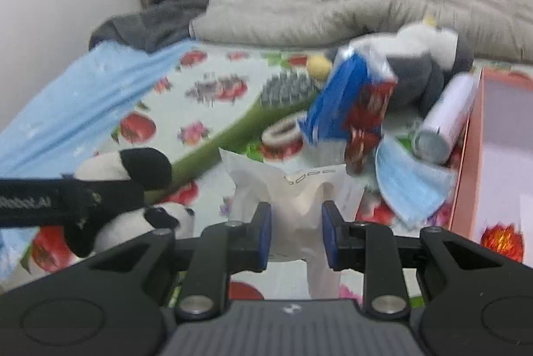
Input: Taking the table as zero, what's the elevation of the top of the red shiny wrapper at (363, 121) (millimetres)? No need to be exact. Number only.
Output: 98
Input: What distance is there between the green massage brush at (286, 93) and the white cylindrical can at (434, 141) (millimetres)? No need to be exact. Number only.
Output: 237
